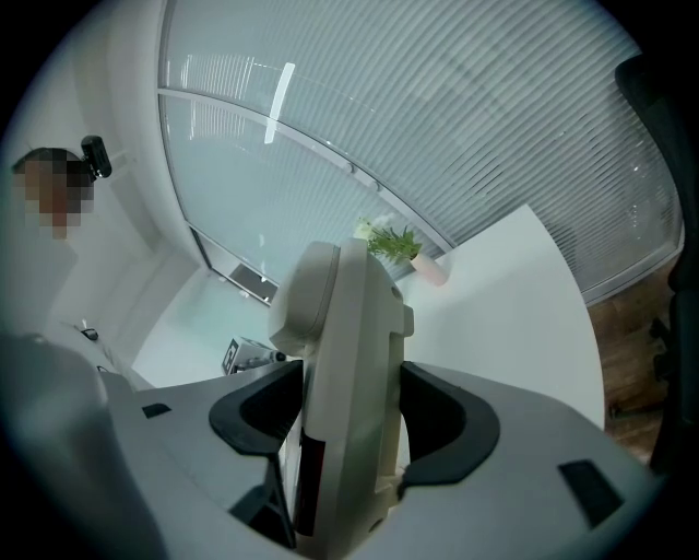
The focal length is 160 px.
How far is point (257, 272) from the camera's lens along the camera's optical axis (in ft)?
4.052

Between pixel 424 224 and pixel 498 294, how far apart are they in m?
0.313

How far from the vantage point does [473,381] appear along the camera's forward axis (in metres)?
0.062

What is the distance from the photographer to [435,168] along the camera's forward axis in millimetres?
377

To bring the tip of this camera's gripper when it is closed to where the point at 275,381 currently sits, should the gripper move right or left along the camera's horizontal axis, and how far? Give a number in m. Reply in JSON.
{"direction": "left", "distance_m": 0.029}

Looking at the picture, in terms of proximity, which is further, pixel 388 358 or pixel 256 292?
pixel 256 292

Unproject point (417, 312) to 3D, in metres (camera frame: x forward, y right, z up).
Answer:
(0.465, 0.203, -0.101)

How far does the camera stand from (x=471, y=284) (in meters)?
0.338

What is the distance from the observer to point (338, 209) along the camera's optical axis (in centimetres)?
57.3

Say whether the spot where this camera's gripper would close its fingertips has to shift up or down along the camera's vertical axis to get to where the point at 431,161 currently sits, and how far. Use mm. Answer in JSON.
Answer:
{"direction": "up", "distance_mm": 371}

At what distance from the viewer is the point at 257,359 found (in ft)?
0.704

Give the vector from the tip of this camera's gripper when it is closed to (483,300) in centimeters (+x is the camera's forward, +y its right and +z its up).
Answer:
(18.3, 28.8, 0.7)

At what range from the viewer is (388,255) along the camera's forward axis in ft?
1.442

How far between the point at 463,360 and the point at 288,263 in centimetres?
94.4

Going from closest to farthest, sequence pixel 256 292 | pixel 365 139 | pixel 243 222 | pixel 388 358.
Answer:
pixel 388 358
pixel 365 139
pixel 243 222
pixel 256 292

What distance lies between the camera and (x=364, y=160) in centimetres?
42.4

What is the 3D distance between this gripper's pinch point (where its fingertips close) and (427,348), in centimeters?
33.9

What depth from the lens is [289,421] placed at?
0.077 metres

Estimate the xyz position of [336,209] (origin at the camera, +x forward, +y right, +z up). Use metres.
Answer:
(0.574, -0.046, 0.252)

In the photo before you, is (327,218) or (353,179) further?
(327,218)

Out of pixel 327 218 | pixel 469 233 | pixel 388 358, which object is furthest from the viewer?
pixel 327 218

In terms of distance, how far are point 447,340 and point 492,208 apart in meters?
0.405

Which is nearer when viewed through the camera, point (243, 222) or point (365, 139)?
point (365, 139)

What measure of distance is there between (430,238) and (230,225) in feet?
3.581

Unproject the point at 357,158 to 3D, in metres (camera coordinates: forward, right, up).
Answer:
(0.423, 0.024, 0.355)

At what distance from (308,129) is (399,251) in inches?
17.84

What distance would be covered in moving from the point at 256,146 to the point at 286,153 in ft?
0.466
